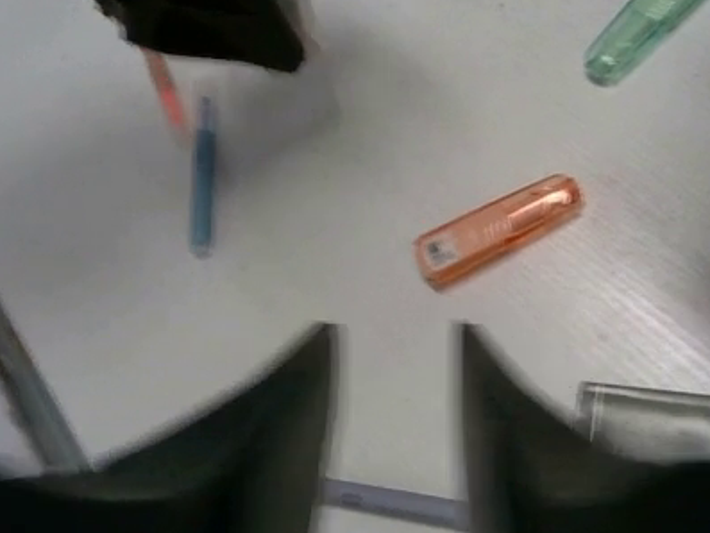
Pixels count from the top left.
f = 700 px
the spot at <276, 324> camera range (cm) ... 37.9
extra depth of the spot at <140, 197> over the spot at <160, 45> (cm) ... 14.1
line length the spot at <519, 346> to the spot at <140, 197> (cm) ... 26.1
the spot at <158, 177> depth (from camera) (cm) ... 45.2
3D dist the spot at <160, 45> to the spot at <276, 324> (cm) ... 15.0
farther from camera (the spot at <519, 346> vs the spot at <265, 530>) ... spot at <519, 346>
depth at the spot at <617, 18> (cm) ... 34.4
